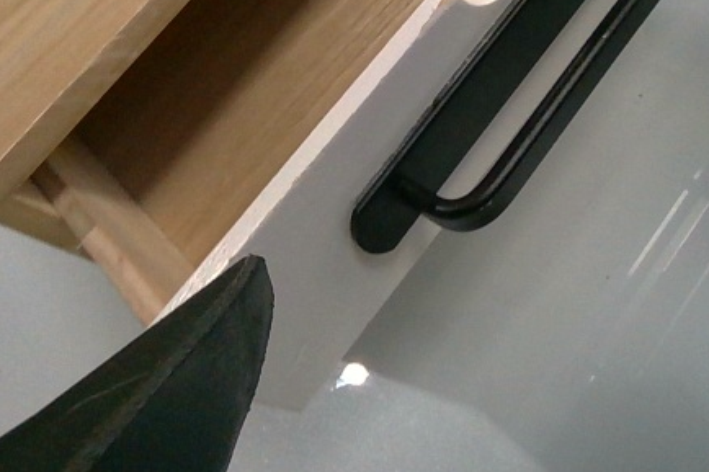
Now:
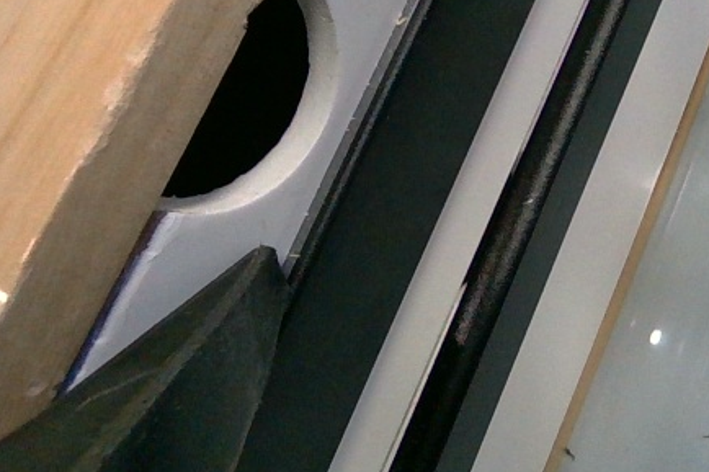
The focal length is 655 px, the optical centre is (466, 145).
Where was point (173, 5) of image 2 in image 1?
out of view
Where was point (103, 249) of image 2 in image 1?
out of view
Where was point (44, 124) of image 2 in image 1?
out of view
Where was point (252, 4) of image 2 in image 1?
out of view
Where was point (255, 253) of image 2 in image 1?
on the gripper
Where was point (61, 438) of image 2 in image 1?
on the gripper
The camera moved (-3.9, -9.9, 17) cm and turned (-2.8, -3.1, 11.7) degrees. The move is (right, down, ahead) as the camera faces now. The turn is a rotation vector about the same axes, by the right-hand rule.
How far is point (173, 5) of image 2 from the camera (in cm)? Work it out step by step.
Same point in image 1: out of view, so can't triangulate
Depth by eye ≈ 8.2 cm
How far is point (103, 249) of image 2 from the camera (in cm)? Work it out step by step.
Same point in image 1: out of view, so can't triangulate
Depth by eye ≈ 8.3 cm
